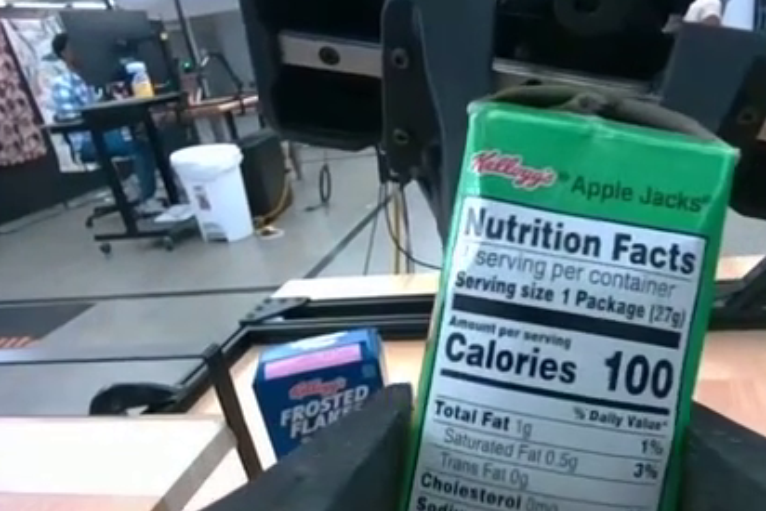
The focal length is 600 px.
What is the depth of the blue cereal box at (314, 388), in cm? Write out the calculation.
Actual size: about 7.3 cm
Edges: (259, 408), (382, 365)
Apparent size = sqrt((382 - 259)^2 + (408 - 365)^2) = 130 px
Distance = focal length * actual size / apparent size = 600 * 7.3 / 130 = 33.7 cm
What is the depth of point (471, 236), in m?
0.085
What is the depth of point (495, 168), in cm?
8.5
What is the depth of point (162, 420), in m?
0.256
